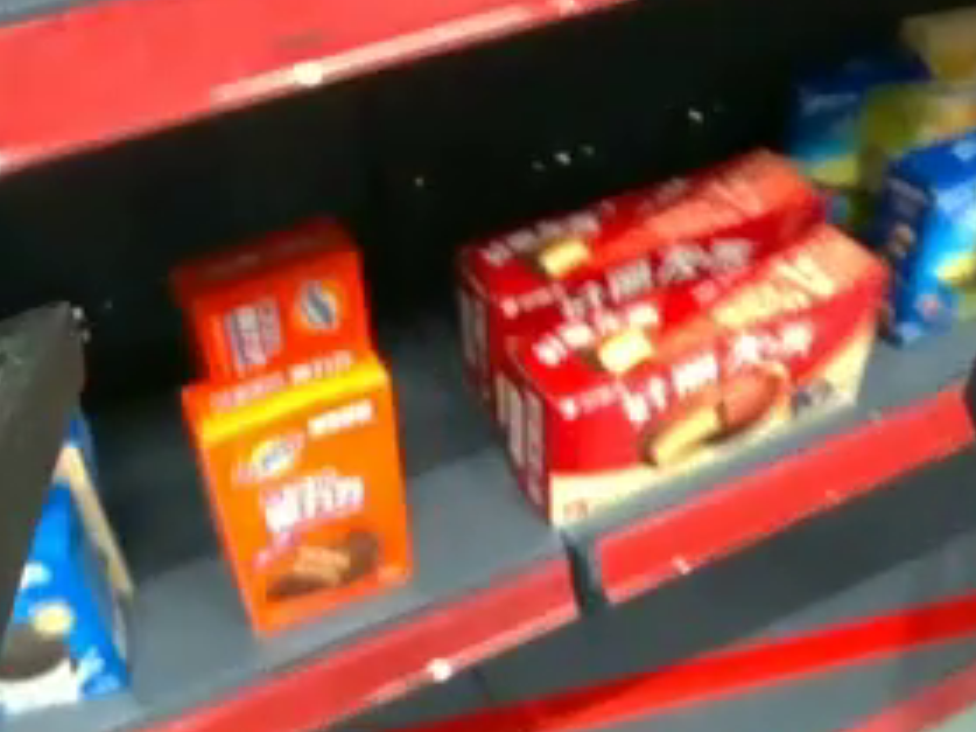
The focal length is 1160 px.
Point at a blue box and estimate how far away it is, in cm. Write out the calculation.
Pixel: (967, 183)
Endpoints: (939, 331), (973, 131)
Size in the image = √((973 − 939)² + (331 − 131)²) = 203 px
True size ≈ 13.9 cm
Depth = focal length × true size / size in the image = 1160 × 13.9 / 203 = 79.4 cm
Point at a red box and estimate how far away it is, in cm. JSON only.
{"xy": [638, 404], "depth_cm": 67.9}
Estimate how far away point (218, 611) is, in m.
0.69
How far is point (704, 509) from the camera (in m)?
0.74
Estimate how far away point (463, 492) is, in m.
0.74
